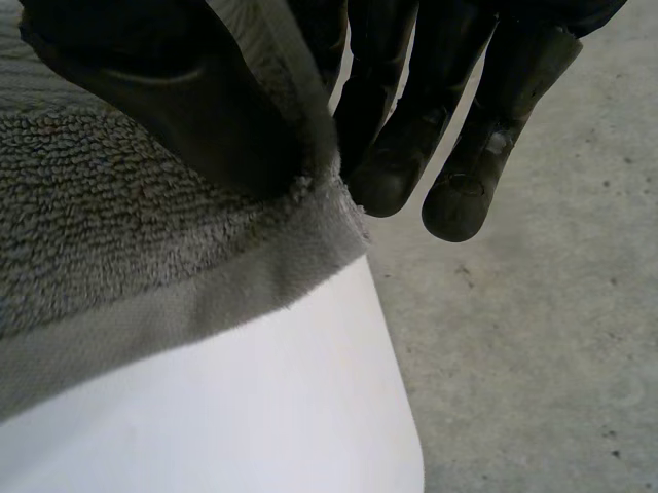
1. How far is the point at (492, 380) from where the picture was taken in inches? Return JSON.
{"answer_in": 18.5}
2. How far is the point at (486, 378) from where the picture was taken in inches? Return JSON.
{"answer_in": 18.6}
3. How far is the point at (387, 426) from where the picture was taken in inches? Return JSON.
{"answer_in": 17.6}
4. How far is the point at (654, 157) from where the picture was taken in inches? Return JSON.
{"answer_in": 15.0}
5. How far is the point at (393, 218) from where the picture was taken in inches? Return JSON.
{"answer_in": 19.1}
